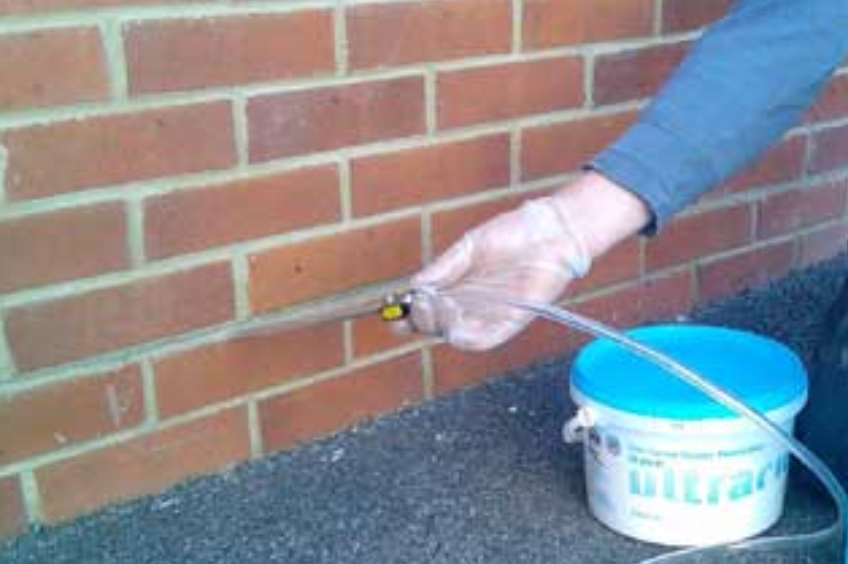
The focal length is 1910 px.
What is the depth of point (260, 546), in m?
1.73
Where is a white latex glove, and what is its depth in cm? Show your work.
Pixel: (522, 260)
Edges: (414, 327), (630, 192)
Size in pixels = sqrt((630 - 414)^2 + (327 - 192)^2) = 255 px
Real size: about 21.7 cm
Distance = focal length * real size / size in pixels = 1910 * 21.7 / 255 = 162.5 cm
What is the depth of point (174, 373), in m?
1.78
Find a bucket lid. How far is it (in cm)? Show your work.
Pixel: (698, 354)
Edges: (573, 373), (806, 373)
Size in pixels = 806 - 573 = 233 px
Real size: about 21.5 cm
Distance = focal length * real size / size in pixels = 1910 * 21.5 / 233 = 176.2 cm
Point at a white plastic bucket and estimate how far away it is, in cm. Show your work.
Pixel: (684, 435)
Edges: (584, 470), (806, 398)
Size in pixels = sqrt((806 - 584)^2 + (470 - 398)^2) = 233 px
Real size: about 21.0 cm
Distance = focal length * real size / size in pixels = 1910 * 21.0 / 233 = 172.1 cm
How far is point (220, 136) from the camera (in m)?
1.73
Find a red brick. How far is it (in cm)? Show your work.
Pixel: (117, 149)
Edges: (6, 165), (230, 130)
Size in pixels = sqrt((230 - 6)^2 + (165 - 130)^2) = 227 px
Real size: about 19.8 cm
Distance = focal length * real size / size in pixels = 1910 * 19.8 / 227 = 166.6 cm
